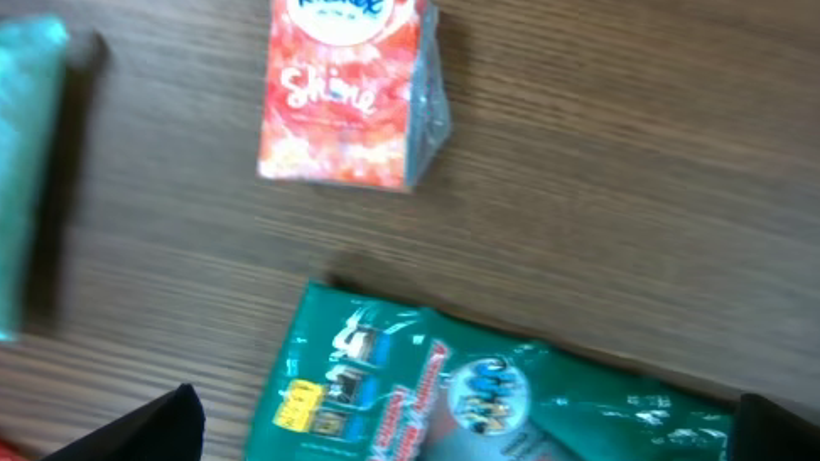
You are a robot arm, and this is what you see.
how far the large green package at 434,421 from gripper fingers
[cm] About 13.2cm
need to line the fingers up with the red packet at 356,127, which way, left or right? Left
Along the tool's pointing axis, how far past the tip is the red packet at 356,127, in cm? About 11.3cm
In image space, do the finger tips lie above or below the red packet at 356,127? Below
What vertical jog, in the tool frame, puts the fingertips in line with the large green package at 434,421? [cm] Down: 9.3cm
